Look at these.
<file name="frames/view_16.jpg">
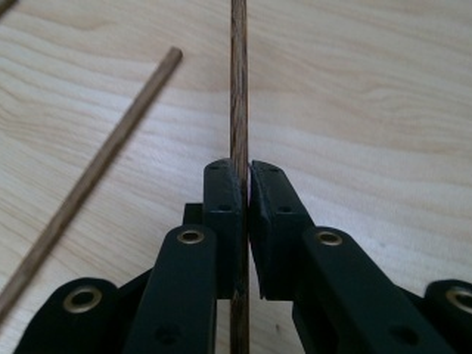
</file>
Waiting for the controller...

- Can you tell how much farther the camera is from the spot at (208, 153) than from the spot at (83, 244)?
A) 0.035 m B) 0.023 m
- B) 0.023 m
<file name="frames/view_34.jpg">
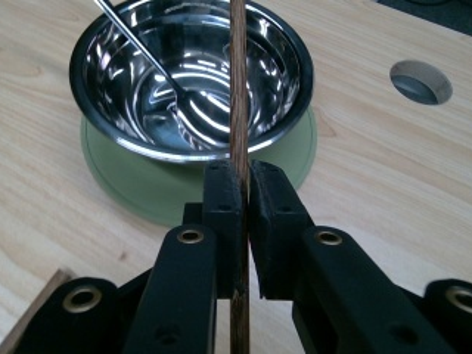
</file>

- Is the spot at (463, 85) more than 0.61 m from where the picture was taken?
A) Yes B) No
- B) No
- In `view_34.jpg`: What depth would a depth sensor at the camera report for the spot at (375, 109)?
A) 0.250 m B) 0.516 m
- A) 0.250 m
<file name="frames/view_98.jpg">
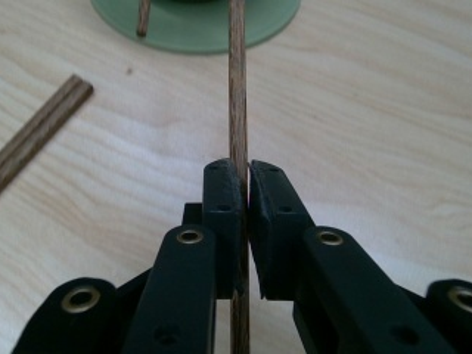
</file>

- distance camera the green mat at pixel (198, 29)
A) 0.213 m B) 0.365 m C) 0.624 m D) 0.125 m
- A) 0.213 m
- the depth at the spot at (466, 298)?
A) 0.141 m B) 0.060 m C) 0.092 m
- B) 0.060 m
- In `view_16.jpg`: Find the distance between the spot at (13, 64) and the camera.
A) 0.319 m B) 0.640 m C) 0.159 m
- C) 0.159 m
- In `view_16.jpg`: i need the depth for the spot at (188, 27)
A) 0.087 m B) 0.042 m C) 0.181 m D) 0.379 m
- C) 0.181 m
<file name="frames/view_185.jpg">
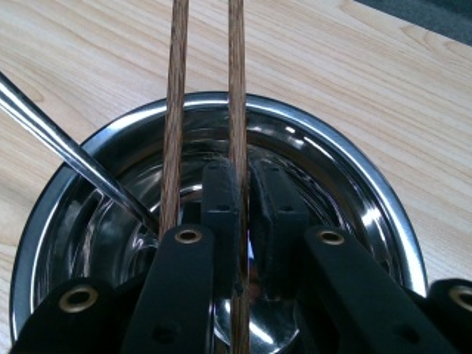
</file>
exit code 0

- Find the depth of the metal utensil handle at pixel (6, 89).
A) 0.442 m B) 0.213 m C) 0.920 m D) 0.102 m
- D) 0.102 m
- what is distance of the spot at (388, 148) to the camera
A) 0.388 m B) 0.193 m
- B) 0.193 m
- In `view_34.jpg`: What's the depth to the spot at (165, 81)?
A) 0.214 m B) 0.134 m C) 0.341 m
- A) 0.214 m
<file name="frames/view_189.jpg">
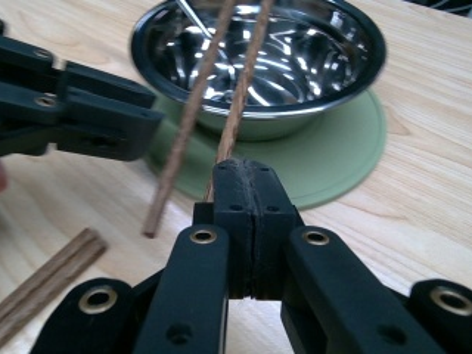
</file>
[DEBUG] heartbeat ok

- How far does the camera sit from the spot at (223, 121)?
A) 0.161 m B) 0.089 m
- A) 0.161 m
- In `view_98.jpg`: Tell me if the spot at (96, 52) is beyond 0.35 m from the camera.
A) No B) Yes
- A) No
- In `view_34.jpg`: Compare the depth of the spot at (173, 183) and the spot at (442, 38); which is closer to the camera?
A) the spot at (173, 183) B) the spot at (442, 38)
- A) the spot at (173, 183)
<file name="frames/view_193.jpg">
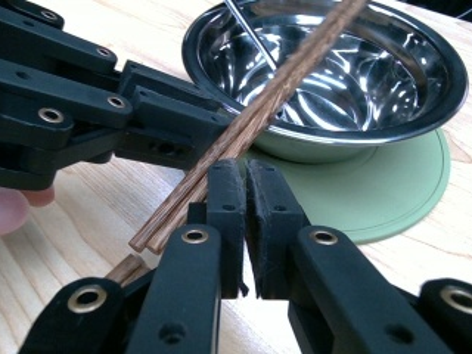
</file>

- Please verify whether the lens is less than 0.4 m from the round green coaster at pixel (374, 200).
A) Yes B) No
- A) Yes
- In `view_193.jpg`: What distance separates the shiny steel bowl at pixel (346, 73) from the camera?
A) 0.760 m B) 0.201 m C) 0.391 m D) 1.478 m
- B) 0.201 m
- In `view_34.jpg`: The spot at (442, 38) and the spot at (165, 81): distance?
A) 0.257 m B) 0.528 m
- A) 0.257 m
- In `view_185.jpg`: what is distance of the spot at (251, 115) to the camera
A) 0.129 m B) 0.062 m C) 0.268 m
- A) 0.129 m
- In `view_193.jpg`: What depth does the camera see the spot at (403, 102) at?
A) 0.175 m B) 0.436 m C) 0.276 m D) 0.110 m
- A) 0.175 m
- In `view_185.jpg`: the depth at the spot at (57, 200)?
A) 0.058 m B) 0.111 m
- B) 0.111 m
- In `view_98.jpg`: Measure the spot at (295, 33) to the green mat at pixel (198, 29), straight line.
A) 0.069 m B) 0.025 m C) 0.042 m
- A) 0.069 m
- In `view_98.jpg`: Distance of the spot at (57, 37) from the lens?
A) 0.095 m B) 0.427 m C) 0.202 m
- C) 0.202 m
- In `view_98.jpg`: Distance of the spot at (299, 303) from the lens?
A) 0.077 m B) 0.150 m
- A) 0.077 m
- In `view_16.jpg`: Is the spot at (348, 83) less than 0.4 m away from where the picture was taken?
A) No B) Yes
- B) Yes
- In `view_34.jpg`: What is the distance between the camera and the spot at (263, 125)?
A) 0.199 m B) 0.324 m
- A) 0.199 m
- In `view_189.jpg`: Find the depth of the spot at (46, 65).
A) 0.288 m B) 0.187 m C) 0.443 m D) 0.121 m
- D) 0.121 m
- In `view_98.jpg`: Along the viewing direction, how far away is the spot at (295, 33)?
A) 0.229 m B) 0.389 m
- A) 0.229 m
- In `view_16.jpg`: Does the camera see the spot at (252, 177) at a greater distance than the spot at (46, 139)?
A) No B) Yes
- A) No
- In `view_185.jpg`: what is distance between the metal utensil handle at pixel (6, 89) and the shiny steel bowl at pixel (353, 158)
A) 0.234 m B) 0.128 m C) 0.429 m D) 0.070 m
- B) 0.128 m
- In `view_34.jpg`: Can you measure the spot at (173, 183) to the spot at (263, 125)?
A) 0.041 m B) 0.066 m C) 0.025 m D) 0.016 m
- B) 0.066 m
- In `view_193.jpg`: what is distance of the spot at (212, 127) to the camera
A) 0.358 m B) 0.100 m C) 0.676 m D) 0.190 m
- B) 0.100 m
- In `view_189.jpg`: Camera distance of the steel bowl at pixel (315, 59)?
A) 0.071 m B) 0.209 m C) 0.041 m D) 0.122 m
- B) 0.209 m
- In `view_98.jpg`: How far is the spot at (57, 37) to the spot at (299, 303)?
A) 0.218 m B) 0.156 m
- A) 0.218 m
